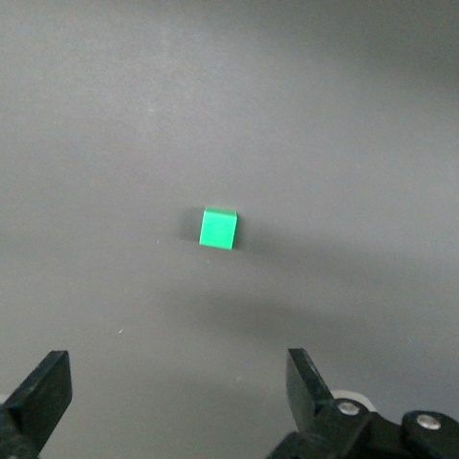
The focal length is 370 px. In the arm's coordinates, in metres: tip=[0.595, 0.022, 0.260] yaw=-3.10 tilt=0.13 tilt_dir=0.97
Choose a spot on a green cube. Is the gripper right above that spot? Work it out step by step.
Green cube: at (217, 229)
Going straight down, the gripper lands at: (211, 242)
Offset right in the image ≈ 0.009 m
Offset up in the image ≈ 0.021 m
Image right, in the arm's axes = (cos(yaw), sin(yaw)) = (cos(-3.10), sin(-3.10)) = (-0.999, -0.042)
Image up, in the arm's axes = (-sin(yaw), cos(yaw)) = (0.042, -0.999)
Move = offset right · image right + offset up · image up = 0.009 · (-0.999, -0.042) + 0.021 · (0.042, -0.999) = (-0.008, -0.021) m
New position = tip + move = (0.595, 0.022) + (-0.008, -0.021) = (0.587, 0.001) m
Distance to move = √((-0.008)² + (-0.021)²) = 0.022 m
Lined up (within 0.02 m)? 0.022 ≥ 0.02, so no
